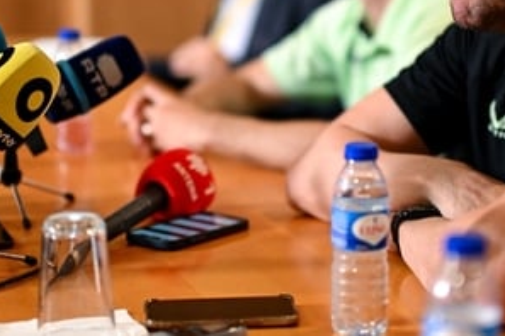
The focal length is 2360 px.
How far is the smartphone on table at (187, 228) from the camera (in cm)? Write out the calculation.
Opposite edges: (128, 244), (247, 219)
Actual span parallel to the image plane: about 13.0 cm
Span in the image = sqrt((247 - 128)^2 + (244 - 219)^2) = 122 px
Distance = focal length * actual span / span in the image = 2360 * 13.0 / 122 = 251.5 cm
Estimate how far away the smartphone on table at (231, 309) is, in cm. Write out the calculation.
Opposite edges: (144, 315), (298, 310)
Actual span parallel to the image plane: about 14.5 cm
Span in the image = sqrt((298 - 144)^2 + (315 - 310)^2) = 154 px
Distance = focal length * actual span / span in the image = 2360 * 14.5 / 154 = 222.2 cm
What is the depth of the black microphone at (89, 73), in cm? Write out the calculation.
Opposite edges: (46, 112), (145, 67)
Actual span parallel to the image plane: about 12.3 cm
Span in the image = sqrt((145 - 46)^2 + (112 - 67)^2) = 109 px
Distance = focal length * actual span / span in the image = 2360 * 12.3 / 109 = 266.3 cm
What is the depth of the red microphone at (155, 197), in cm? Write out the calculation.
Opposite edges: (104, 219), (215, 184)
Actual span parallel to the image plane: about 12.8 cm
Span in the image = sqrt((215 - 104)^2 + (219 - 184)^2) = 116 px
Distance = focal length * actual span / span in the image = 2360 * 12.8 / 116 = 260.4 cm
